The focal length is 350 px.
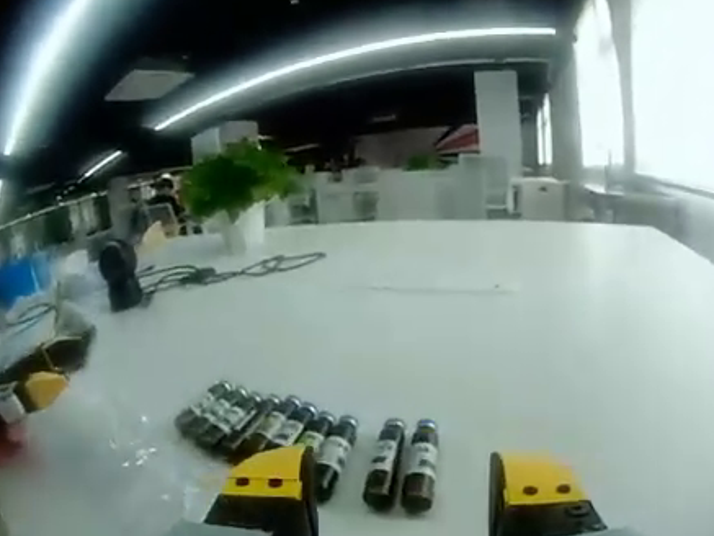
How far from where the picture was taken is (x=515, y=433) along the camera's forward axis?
0.204m

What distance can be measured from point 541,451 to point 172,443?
0.286m

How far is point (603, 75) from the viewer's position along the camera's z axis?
2195 millimetres

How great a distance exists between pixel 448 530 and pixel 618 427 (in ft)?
0.482

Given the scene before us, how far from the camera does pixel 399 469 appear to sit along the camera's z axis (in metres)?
0.193

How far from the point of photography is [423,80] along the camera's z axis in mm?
5005

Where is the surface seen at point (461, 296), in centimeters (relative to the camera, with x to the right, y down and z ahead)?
(14.5, 4.0, 46.4)

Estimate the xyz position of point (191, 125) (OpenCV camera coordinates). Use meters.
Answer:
(-2.834, -2.377, 4.979)

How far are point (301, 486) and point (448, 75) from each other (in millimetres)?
5998

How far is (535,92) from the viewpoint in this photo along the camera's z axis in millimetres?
4580

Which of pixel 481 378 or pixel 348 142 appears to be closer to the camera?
pixel 481 378

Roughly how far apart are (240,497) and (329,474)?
0.438ft

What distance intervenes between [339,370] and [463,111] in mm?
5648

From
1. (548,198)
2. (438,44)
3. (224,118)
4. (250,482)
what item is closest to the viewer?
(250,482)

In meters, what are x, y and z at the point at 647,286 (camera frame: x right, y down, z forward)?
(0.442, 0.023, 0.392)

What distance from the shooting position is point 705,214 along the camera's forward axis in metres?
0.846

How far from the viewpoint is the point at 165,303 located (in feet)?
2.014

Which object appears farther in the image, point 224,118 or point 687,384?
point 224,118

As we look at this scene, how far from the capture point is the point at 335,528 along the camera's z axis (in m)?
0.156

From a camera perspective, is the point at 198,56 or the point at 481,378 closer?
the point at 481,378

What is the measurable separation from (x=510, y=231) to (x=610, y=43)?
263.2cm

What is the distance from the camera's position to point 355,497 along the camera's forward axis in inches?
6.97

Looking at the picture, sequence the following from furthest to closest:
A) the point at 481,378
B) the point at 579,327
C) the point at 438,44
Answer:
1. the point at 438,44
2. the point at 579,327
3. the point at 481,378
